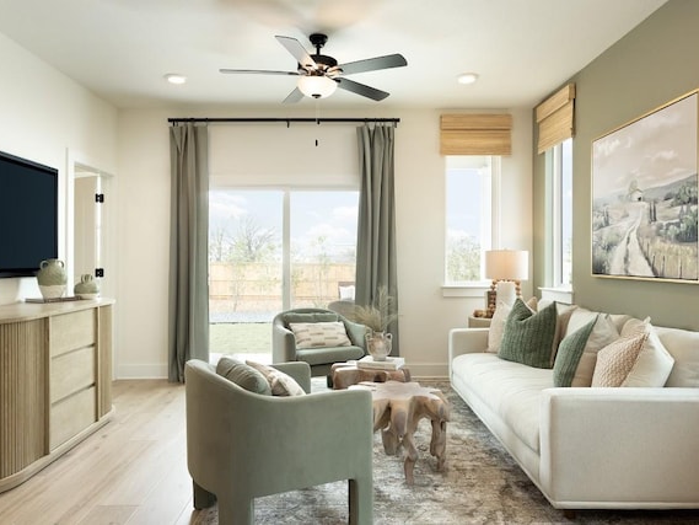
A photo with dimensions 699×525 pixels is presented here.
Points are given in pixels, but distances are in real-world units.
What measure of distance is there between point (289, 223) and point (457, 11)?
2.73m

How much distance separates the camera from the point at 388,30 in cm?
352

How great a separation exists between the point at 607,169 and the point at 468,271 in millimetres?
1936

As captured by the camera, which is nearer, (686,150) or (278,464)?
(278,464)

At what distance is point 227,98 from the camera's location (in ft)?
16.4

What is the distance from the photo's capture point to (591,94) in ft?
13.6

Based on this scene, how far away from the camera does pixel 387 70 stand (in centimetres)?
428

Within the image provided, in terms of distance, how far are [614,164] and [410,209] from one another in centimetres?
206

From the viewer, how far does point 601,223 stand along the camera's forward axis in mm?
3920

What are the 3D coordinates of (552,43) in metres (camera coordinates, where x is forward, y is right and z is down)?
(3.77, 1.47, -1.58)

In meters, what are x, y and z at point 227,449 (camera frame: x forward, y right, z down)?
(2.05, -0.48, 0.74)

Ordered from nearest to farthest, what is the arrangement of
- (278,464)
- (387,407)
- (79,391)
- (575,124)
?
(278,464) → (387,407) → (79,391) → (575,124)

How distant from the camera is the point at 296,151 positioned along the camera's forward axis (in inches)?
210

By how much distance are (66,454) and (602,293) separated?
154 inches

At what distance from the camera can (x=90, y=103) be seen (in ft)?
15.6

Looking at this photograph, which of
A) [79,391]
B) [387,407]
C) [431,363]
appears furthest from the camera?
[431,363]

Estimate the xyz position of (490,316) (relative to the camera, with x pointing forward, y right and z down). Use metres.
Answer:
(4.83, 1.31, 0.50)

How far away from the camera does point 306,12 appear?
3.27m

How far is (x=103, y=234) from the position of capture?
5.18 meters

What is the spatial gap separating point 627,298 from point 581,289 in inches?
26.4

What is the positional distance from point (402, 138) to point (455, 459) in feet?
10.8

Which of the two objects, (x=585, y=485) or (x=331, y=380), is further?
(x=331, y=380)

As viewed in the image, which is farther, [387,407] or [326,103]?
[326,103]
